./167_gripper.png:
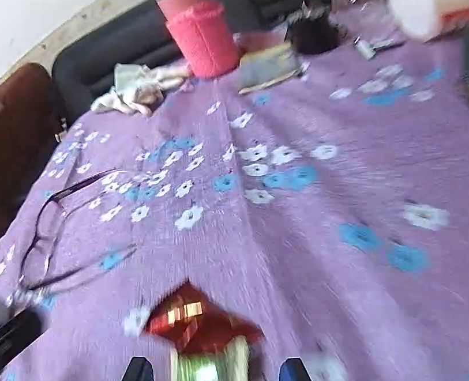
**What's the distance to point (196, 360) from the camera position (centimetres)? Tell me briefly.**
Estimated at 18.1 cm.

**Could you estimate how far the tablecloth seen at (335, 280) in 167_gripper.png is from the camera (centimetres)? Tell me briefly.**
Approximately 19.9 cm.

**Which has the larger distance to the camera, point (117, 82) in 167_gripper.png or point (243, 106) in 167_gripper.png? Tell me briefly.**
Point (117, 82) in 167_gripper.png is the farther one.

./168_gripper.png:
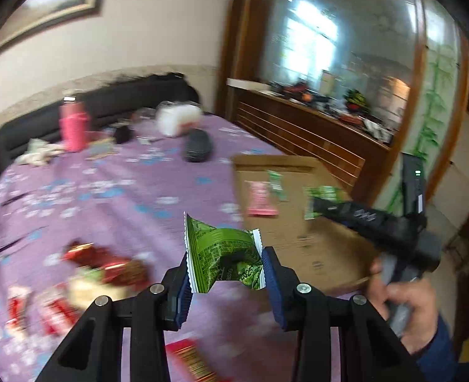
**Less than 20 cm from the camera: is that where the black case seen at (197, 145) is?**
no

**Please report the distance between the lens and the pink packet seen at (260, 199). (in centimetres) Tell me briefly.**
The pink packet seen at (260, 199) sits about 30.7 cm away.

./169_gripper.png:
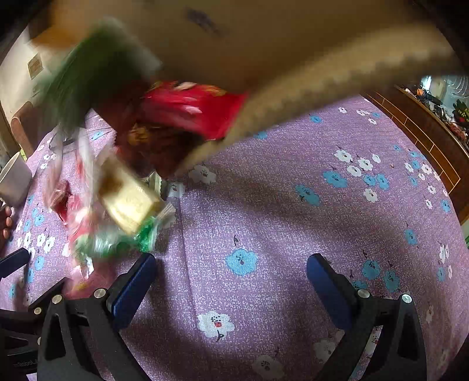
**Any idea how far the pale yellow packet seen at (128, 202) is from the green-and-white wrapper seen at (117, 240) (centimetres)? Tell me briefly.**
It comes to 2.9 cm.

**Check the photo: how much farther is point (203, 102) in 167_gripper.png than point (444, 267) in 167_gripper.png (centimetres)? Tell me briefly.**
Approximately 29.2 cm.

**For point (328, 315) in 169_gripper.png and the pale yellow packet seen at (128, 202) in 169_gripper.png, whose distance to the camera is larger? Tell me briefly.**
The pale yellow packet seen at (128, 202) in 169_gripper.png, by depth.

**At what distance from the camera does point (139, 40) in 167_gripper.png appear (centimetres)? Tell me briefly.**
Close to 138.7 cm.

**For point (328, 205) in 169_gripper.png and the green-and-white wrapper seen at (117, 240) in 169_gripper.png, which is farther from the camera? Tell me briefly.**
Point (328, 205) in 169_gripper.png lies farther out.

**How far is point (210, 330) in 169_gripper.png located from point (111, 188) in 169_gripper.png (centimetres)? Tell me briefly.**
Around 12.0 cm, point to point.

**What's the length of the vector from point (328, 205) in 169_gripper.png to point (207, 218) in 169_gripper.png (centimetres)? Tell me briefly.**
Just about 10.1 cm.

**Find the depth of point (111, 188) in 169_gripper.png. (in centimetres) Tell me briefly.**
Its depth is about 11.4 cm.

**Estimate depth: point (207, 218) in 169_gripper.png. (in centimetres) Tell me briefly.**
The camera is 13.1 cm from point (207, 218) in 169_gripper.png.

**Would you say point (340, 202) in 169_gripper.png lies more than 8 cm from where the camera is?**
yes

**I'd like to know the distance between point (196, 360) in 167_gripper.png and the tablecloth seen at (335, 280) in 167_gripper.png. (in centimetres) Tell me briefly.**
Roughly 9.4 cm in a straight line.

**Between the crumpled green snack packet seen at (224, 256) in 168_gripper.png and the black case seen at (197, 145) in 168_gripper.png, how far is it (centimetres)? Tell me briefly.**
Looks like 36.0 cm.

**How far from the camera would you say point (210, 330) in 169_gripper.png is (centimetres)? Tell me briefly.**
8.6 cm or so.

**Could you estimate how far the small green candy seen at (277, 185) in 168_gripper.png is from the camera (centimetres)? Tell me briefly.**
Roughly 35.3 cm from the viewpoint.

